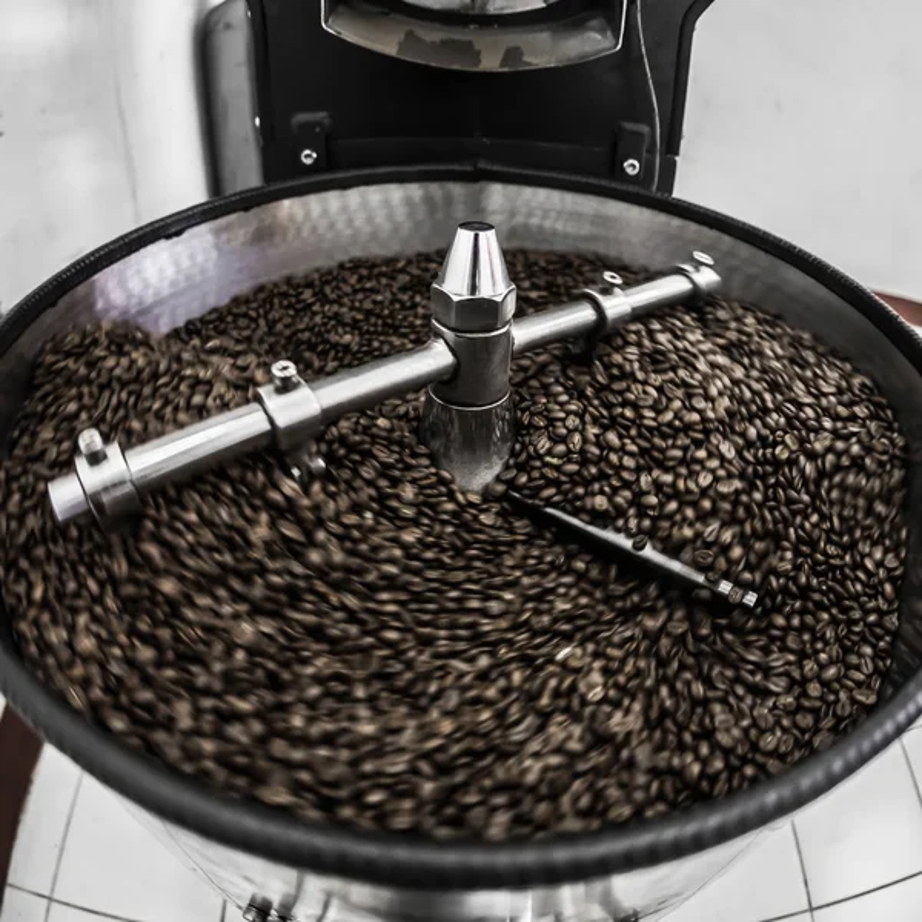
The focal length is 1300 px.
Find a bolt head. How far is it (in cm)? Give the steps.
Location: (474, 283)
Edge pixels: (470, 332), (477, 222)
Size in the image = sqrt((477 - 470)**2 + (332 - 222)**2) = 110 px
True size ~ 5.0 cm
Depth = focal length * true size / size in the image = 1300 * 5.0 / 110 = 59.1 cm
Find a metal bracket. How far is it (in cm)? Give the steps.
Location: (294, 418)
Edge pixels: (277, 361), (308, 478)
Size in the image = sqrt((308 - 277)**2 + (478 - 361)**2) = 121 px
True size ~ 5.3 cm
Depth = focal length * true size / size in the image = 1300 * 5.3 / 121 = 56.9 cm
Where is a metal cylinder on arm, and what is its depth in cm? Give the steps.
Location: (435, 364)
Edge pixels: (53, 507), (712, 268)
Size in the image = sqrt((712 - 53)**2 + (507 - 268)**2) = 701 px
True size ~ 31.7 cm
Depth = focal length * true size / size in the image = 1300 * 31.7 / 701 = 58.8 cm
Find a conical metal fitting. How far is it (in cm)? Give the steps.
Location: (477, 357)
Edge pixels: (470, 489), (477, 222)
Size in the image = sqrt((477 - 470)**2 + (489 - 222)**2) = 267 px
True size ~ 12.4 cm
Depth = focal length * true size / size in the image = 1300 * 12.4 / 267 = 60.4 cm
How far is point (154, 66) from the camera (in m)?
0.890
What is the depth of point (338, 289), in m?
0.757
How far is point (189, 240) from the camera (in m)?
0.702
